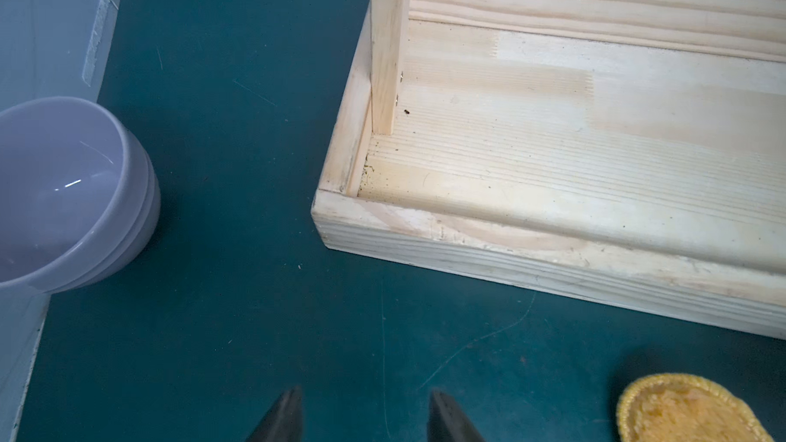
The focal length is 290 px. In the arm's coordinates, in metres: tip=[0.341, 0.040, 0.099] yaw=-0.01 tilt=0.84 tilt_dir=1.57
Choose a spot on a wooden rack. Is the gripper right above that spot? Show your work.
Wooden rack: at (540, 247)
Where the gripper would land: (370, 390)
Gap right in the image ≈ 0.090 m
Gap up in the image ≈ 0.066 m
Image right, in the arm's axes = (cos(yaw), sin(yaw)) = (cos(-0.01), sin(-0.01)) = (1.000, -0.010)
Image up, in the arm's axes = (-sin(yaw), cos(yaw)) = (0.010, 1.000)
Move = gap right × image right + gap up × image up = 0.090 × (1.000, -0.010) + 0.066 × (0.010, 1.000) = (0.091, 0.065) m
New position = tip + move = (0.341, 0.040) + (0.091, 0.065) = (0.432, 0.105) m
Distance to move = √(0.091² + 0.065²) = 0.112 m
Lined up (within 0.02 m)? 0.112 ≥ 0.02, so no
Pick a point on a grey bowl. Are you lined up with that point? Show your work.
Grey bowl: at (41, 193)
Where the gripper would land: (370, 390)
Gap right in the image ≈ -0.231 m
Gap up in the image ≈ 0.121 m
Image right, in the arm's axes = (cos(yaw), sin(yaw)) = (cos(-0.01), sin(-0.01)) = (1.000, -0.010)
Image up, in the arm's axes = (-sin(yaw), cos(yaw)) = (0.010, 1.000)
Move = gap right × image right + gap up × image up = -0.231 × (1.000, -0.010) + 0.121 × (0.010, 1.000) = (-0.230, 0.123) m
New position = tip + move = (0.341, 0.040) + (-0.230, 0.123) = (0.111, 0.163) m
Distance to move = √((-0.230)² + 0.123²) = 0.261 m
Lined up (within 0.02 m)? 0.261 ≥ 0.02, so no
